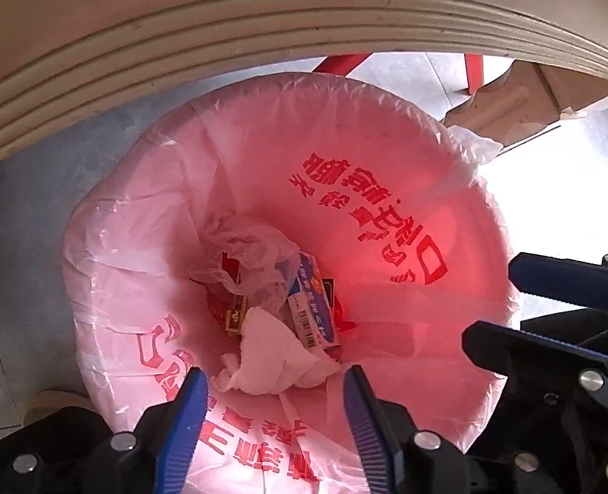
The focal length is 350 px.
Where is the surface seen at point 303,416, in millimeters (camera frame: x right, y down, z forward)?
(1, 137, 260)

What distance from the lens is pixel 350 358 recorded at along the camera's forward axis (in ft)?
1.074

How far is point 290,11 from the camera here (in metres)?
0.072

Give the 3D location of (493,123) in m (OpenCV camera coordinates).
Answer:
(0.194, -0.131, 0.304)

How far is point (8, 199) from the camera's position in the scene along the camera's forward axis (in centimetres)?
36.5

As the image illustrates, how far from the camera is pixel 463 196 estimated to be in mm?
209

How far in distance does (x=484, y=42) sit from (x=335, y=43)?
0.215 ft

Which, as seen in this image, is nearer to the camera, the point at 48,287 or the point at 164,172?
the point at 164,172

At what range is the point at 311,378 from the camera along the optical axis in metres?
0.317

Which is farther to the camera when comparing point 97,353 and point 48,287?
point 48,287

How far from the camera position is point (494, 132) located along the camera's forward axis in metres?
0.310

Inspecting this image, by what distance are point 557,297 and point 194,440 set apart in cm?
15.1

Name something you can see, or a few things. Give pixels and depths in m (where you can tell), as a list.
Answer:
- clear plastic bag (250, 249)
- pink bag (392, 141): 0.215 m
- crumpled white tissue (273, 351): 0.294 m

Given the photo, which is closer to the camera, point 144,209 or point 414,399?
point 144,209

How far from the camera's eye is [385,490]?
66 mm

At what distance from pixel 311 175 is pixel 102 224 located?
0.554 ft

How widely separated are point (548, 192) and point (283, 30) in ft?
2.348

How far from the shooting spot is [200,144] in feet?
0.593
